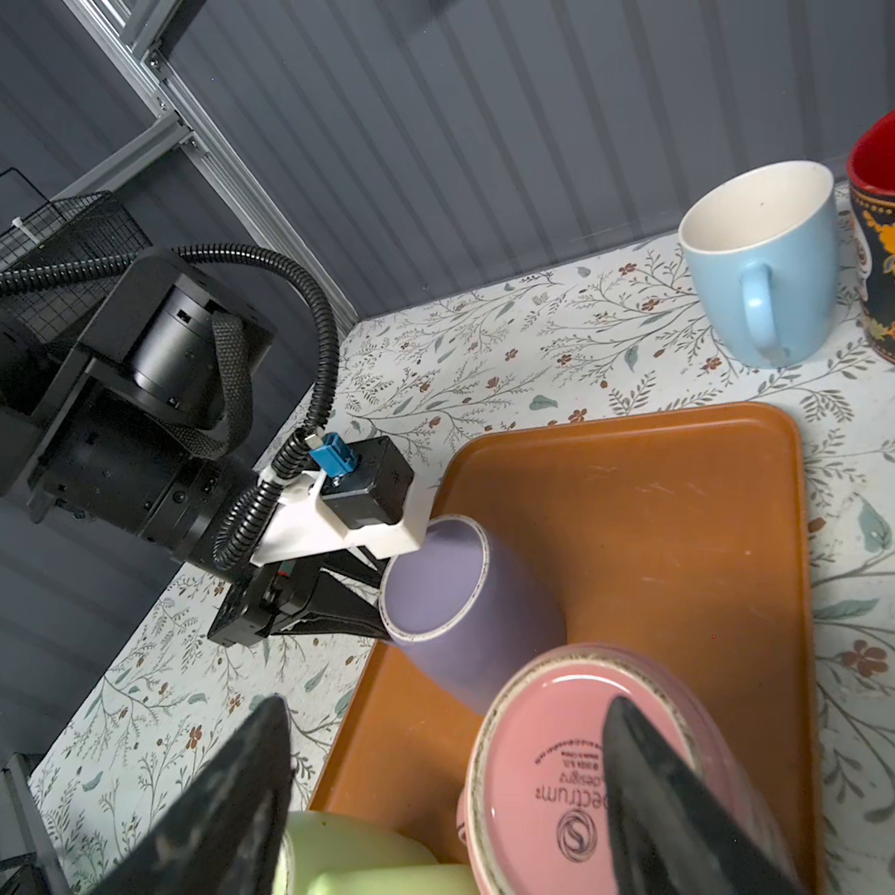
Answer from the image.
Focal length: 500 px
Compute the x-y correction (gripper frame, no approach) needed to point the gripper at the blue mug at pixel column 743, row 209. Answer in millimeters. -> 208 millimeters to the right, then 63 millimeters up
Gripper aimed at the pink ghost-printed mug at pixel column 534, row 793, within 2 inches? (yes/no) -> no
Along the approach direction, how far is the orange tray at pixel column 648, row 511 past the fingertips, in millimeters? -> 212 millimeters
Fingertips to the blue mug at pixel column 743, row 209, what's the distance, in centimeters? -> 37.6 centimeters
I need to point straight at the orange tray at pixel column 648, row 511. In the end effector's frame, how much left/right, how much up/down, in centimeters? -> 13.7 centimeters to the right, then 10.3 centimeters down
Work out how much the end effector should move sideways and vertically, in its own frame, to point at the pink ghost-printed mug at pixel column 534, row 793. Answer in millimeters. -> 29 millimeters to the right, then 78 millimeters down
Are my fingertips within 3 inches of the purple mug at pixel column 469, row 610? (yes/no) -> no
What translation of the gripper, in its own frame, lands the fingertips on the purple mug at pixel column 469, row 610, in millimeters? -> 14 millimeters to the right, then 100 millimeters down, then 128 millimeters forward
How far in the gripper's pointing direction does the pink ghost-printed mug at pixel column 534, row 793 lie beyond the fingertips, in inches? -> 1.3 inches
